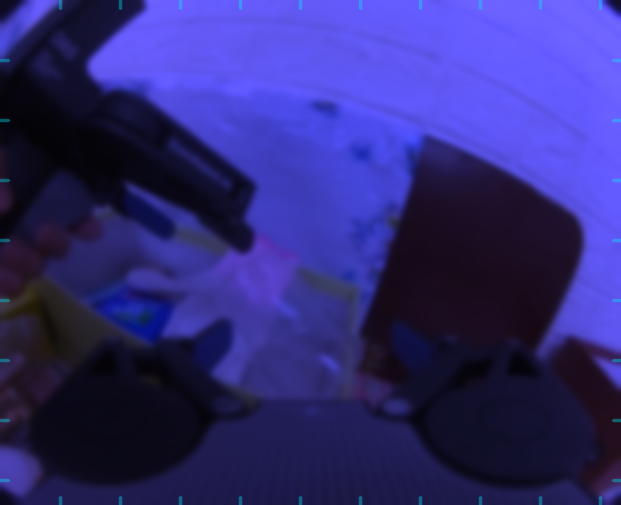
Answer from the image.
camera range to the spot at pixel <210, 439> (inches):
1.7
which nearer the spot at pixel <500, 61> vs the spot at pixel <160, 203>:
spot at pixel <500, 61>
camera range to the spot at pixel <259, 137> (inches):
10.3
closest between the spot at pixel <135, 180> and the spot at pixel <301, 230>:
spot at pixel <135, 180>
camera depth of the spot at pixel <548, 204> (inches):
8.3
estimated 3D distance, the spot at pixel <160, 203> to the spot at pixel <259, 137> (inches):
5.8
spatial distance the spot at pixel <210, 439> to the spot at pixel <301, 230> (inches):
9.3
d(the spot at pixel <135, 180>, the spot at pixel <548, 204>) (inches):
13.2
